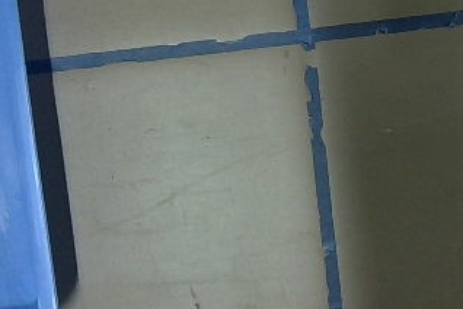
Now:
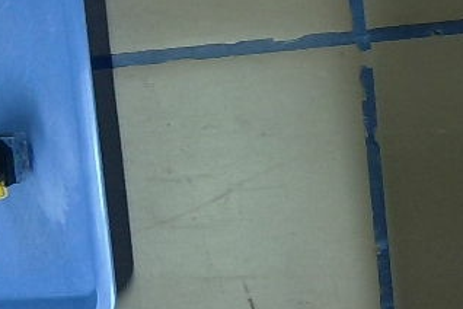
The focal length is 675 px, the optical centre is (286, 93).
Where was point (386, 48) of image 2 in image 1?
[331, 48]
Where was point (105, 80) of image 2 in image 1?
[44, 85]
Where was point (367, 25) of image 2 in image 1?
[311, 24]
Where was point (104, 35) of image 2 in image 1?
[42, 39]
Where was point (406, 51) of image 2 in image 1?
[351, 51]
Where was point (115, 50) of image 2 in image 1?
[54, 53]
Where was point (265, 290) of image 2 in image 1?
[214, 295]
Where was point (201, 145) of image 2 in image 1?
[145, 148]
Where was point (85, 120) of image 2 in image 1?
[22, 126]
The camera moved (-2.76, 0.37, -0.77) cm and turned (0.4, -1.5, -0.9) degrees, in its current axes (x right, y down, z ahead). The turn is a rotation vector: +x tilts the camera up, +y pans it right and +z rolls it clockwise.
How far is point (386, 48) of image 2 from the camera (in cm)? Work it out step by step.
In image 1: (331, 48)
Lens distortion: small
Without the rotation = (331, 48) rotated by (-0.4, 1.5, 0.9) degrees = (349, 53)
Parallax in x = 349 - 386 = -37 px
Pixels from centre = 349 - 286 = 63 px
Depth = (focal length * move right - pixels from centre * move ahead) / parallax = (675 * (-2.76) - 63 * (-0.77)) / (-37) = (-1863 - (-48.51)) / (-37) = -1814.49 / (-37) = 49.0 cm
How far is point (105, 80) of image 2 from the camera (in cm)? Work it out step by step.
In image 1: (44, 85)
Lens distortion: small
Without the rotation = (44, 85) rotated by (-0.4, 1.5, 0.9) degrees = (64, 86)
Parallax in x = 64 - 105 = -41 px
Pixels from centre = 64 - 286 = -222 px
Depth = (focal length * move right - pixels from centre * move ahead) / parallax = (675 * (-2.76) - (-222) * (-0.77)) / (-41) = (-1863 - 170.94) / (-41) = -2033.94 / (-41) = 49.6 cm
